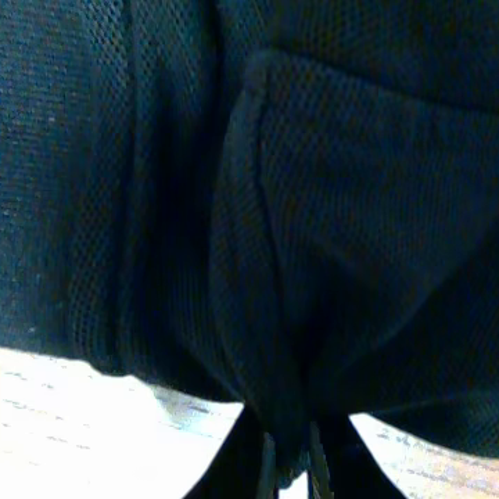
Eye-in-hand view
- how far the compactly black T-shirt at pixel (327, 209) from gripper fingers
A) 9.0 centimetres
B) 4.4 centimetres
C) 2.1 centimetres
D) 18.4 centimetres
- B) 4.4 centimetres
